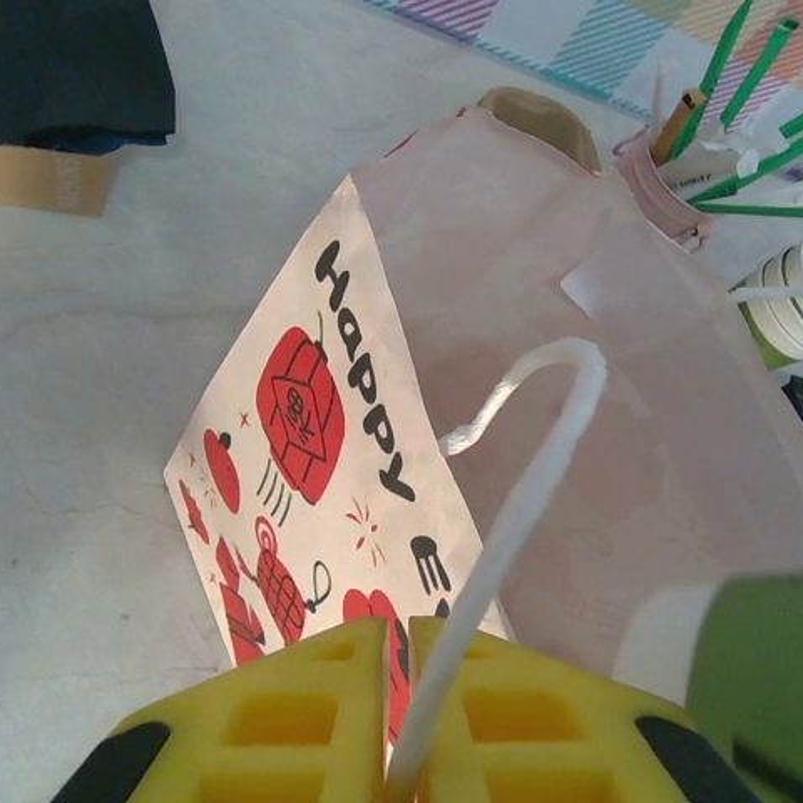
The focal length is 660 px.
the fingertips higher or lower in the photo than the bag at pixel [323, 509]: Lower.
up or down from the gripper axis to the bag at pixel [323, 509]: Down.
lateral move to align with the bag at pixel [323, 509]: Left 21 mm.
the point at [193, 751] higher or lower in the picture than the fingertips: Lower.
